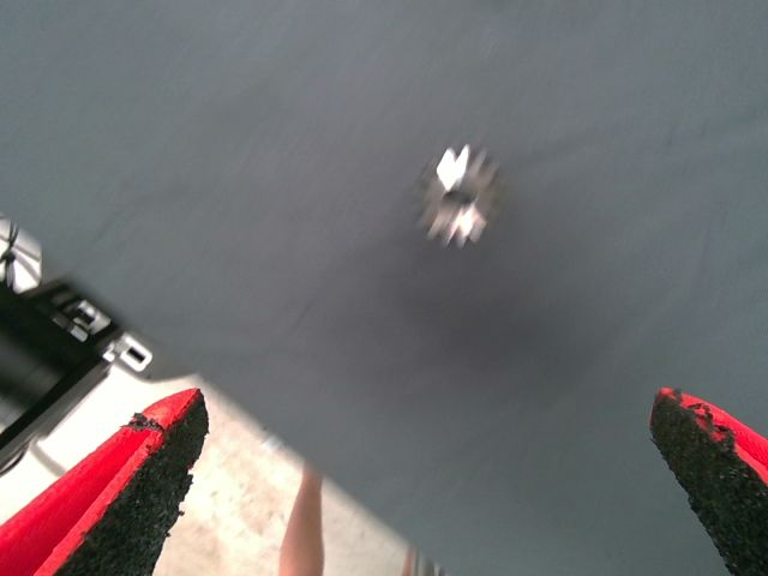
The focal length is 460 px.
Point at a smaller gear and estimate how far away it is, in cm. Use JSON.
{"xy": [460, 183], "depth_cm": 22.7}
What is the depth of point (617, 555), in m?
0.33
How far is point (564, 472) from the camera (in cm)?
30.2
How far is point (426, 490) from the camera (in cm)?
31.6
